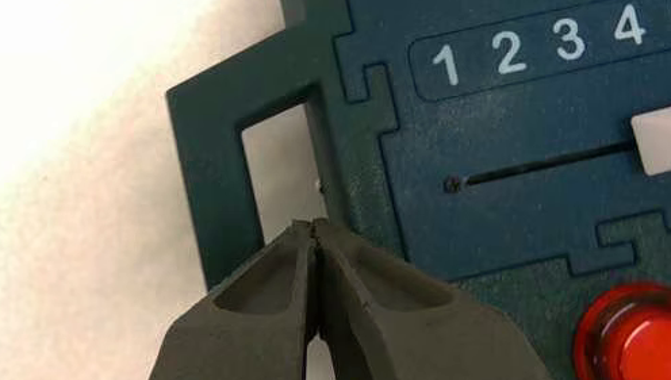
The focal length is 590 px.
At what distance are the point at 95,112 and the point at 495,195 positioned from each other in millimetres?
148

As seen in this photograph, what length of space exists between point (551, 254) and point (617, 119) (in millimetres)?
36

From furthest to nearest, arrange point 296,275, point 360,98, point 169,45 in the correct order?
point 169,45 > point 360,98 > point 296,275

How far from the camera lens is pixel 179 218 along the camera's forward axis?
0.715 ft

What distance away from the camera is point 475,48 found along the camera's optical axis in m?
0.14

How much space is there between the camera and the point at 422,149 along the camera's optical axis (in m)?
0.14

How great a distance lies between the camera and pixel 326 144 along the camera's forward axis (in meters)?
0.15

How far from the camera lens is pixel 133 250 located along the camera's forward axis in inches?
8.53

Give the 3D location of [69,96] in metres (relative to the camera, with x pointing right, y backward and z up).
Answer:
(-0.100, -0.210, 0.035)

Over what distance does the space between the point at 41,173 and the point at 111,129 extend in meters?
0.03

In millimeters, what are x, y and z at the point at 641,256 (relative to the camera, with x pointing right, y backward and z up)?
(73, -150, -15)

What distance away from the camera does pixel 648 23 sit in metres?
0.15

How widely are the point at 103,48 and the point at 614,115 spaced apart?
0.17 meters

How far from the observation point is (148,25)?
0.696 feet

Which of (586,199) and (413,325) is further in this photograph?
(586,199)

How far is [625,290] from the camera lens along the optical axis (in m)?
0.15

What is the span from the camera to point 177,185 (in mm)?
217

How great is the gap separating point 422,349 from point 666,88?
107mm

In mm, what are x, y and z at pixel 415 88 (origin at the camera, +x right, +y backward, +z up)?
(19, -143, 25)

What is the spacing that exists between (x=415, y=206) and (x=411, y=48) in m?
0.04

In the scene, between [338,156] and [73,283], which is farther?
[73,283]

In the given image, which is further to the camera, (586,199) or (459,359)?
(586,199)

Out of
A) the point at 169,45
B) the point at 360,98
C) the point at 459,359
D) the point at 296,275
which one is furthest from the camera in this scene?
the point at 169,45
